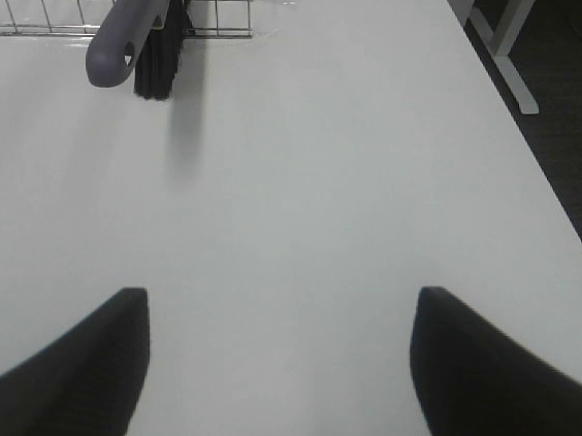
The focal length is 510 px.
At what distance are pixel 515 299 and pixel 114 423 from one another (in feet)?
1.212

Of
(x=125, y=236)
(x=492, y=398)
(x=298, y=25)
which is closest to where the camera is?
(x=492, y=398)

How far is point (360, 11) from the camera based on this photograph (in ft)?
2.061

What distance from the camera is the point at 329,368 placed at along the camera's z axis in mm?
362

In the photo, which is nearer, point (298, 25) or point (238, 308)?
point (238, 308)

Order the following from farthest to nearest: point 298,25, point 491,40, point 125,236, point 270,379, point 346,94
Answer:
point 491,40, point 298,25, point 346,94, point 125,236, point 270,379

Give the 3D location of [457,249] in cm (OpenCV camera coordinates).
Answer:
(13.6, 2.6, 42.7)

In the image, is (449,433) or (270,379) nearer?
(449,433)

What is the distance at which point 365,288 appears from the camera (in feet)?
1.314

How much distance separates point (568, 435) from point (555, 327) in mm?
368

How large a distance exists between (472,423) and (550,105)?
5.327 feet

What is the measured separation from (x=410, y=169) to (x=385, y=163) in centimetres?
2.3

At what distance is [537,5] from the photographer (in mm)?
1821

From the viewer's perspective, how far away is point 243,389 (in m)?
0.350

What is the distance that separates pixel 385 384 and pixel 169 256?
0.605 feet

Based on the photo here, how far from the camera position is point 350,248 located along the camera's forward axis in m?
0.420

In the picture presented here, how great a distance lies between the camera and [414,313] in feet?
1.282

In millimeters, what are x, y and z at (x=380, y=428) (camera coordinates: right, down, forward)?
(57, 135, 343)

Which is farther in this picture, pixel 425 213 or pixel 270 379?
pixel 425 213

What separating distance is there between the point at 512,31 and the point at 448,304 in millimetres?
1586

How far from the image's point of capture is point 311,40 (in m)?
0.586

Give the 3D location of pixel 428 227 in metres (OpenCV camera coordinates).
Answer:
(0.116, 0.008, 0.439)

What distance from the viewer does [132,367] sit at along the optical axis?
10.6cm
